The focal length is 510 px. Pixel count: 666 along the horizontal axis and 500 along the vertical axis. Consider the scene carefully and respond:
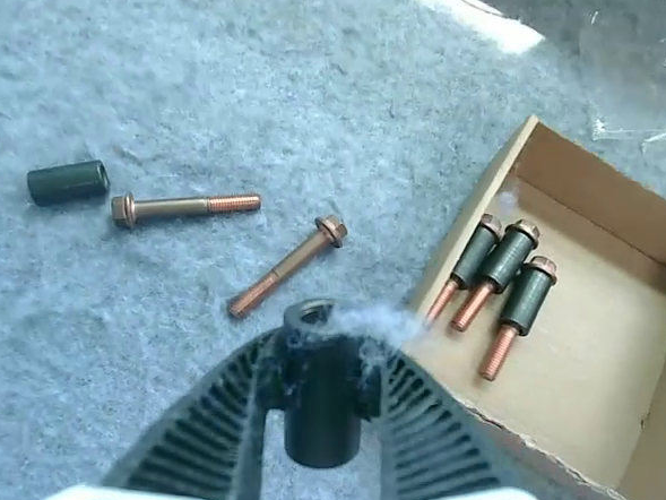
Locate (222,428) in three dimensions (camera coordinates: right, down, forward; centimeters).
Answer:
(-2.0, 3.2, 9.3)

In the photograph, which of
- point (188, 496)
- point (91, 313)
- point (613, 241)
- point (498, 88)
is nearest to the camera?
point (188, 496)

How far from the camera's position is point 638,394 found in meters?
0.28

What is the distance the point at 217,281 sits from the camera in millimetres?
270

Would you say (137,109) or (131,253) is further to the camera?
(137,109)

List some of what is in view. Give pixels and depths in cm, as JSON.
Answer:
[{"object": "short dark cylindrical metal sleeve", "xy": [318, 402], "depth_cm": 11.2}, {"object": "open brown cardboard box", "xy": [610, 183], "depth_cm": 27.9}, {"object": "long copper-coloured flanged bolt", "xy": [186, 206], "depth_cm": 27.2}]

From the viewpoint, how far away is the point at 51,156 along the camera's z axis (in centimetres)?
27.9

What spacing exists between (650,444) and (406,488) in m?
0.25

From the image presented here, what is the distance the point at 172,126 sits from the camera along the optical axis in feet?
0.97

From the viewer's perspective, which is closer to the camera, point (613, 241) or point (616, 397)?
point (616, 397)

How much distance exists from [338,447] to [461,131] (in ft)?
0.82

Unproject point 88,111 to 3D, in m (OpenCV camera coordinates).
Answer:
(-0.136, -0.077, 0.290)

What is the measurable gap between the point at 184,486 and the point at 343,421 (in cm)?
4.2

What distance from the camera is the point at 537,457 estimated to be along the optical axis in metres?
0.23

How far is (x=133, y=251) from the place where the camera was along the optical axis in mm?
269

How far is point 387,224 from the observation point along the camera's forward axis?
29.4 centimetres

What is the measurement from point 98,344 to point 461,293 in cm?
19.0

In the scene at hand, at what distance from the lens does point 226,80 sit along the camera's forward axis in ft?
1.01
